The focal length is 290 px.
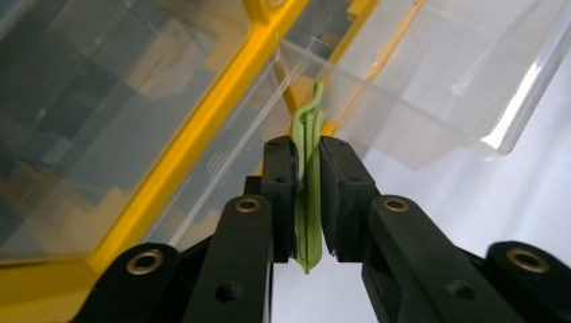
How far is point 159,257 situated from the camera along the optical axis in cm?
6.1

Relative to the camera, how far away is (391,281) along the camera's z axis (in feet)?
0.224

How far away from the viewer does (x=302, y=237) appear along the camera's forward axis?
0.340 ft

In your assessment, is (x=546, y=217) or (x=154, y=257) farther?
(x=546, y=217)

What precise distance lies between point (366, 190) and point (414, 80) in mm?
296

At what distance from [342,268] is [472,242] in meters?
0.126

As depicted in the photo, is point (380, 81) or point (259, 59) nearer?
point (259, 59)

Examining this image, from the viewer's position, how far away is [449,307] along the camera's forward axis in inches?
1.81

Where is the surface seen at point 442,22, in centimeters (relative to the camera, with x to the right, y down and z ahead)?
(18.4, -16.4, 34.1)

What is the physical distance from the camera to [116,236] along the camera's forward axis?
0.116 metres

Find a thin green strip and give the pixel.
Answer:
(307, 195)

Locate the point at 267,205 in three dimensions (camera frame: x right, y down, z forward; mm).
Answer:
(-5, 11, 74)

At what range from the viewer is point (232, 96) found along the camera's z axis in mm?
124

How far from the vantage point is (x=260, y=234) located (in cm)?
6.4

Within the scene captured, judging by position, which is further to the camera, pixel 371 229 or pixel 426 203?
pixel 426 203

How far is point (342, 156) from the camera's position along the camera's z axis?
0.310 ft

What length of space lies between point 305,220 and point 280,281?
0.732ft

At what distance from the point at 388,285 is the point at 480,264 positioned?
2.0 centimetres
